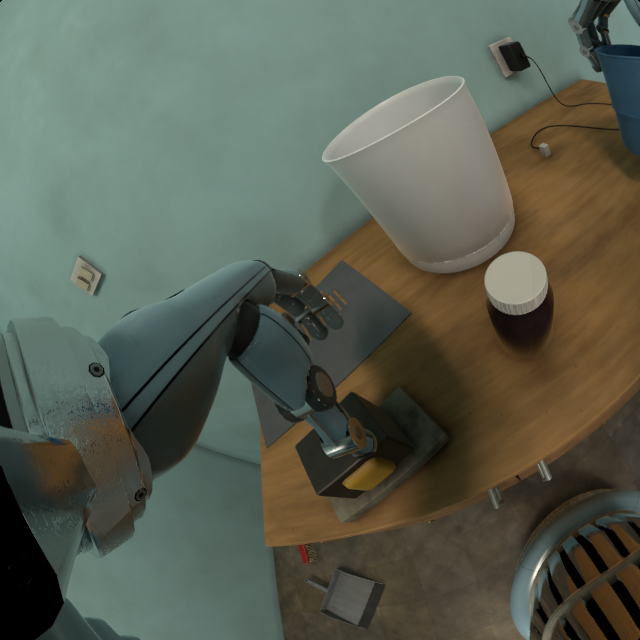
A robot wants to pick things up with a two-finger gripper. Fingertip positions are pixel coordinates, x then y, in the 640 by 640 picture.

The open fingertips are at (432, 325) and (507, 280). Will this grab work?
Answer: No

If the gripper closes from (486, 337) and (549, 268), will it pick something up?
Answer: Yes

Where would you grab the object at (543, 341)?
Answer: [[475, 310], [564, 293]]

